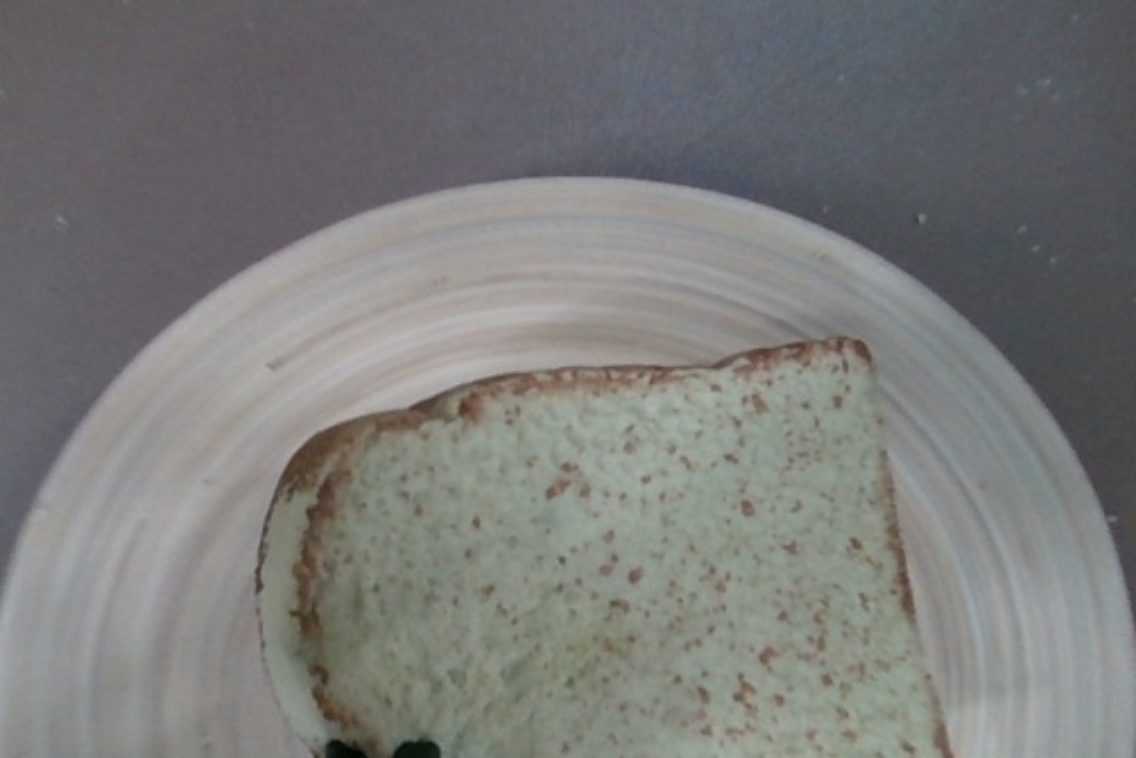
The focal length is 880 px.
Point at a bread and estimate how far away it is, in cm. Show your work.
Pixel: (618, 584)
Edges: (281, 706), (908, 589)
Span in pixels = √((908 − 281)² + (706 − 589)²) = 638 px
Real span ≈ 12.9 cm
Depth = focal length × real span ÷ span in pixels = 880 × 12.9 ÷ 638 = 17.8 cm
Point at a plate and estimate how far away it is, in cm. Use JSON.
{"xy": [141, 743], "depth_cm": 24.7}
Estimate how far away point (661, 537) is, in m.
0.168
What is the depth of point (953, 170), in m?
0.236
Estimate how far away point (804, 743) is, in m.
0.173
